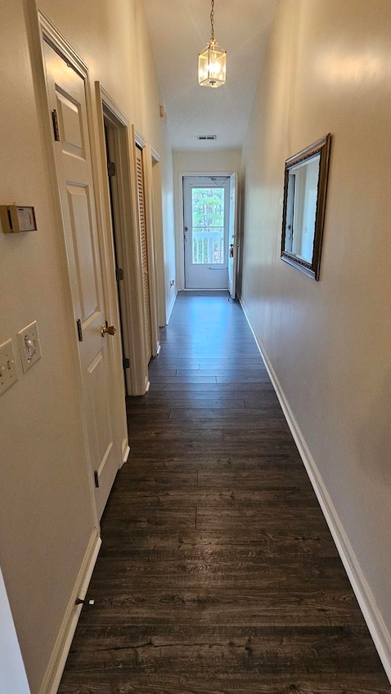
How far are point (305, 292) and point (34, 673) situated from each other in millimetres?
2120

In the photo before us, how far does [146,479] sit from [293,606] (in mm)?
1024

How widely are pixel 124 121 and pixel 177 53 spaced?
6.86ft

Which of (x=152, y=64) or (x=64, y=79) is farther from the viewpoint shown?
(x=152, y=64)

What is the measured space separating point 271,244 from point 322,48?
1.73m

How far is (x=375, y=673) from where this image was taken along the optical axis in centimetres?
129

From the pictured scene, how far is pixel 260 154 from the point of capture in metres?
4.28

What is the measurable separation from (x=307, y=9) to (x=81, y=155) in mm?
1781

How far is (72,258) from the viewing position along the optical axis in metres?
1.48

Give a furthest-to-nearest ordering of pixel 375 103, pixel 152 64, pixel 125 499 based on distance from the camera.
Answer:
pixel 152 64 → pixel 125 499 → pixel 375 103

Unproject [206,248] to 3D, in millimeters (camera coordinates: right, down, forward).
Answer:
(213, -1829, 7219)

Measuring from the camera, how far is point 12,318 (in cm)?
103

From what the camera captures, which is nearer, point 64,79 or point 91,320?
point 64,79

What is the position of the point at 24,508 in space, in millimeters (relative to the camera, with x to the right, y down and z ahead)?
(-475, 448, 1094)

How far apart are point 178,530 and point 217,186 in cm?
622

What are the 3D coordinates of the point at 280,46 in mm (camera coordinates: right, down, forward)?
(691, -2447, 3132)

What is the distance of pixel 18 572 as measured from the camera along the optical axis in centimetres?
106

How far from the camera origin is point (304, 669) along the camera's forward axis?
4.29 feet

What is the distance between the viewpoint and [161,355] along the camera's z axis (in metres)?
4.18

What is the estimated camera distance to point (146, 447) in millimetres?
2556

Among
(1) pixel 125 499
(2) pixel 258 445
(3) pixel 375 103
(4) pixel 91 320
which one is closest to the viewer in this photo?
(3) pixel 375 103

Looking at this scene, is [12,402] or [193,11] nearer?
[12,402]

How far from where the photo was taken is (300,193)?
8.28ft
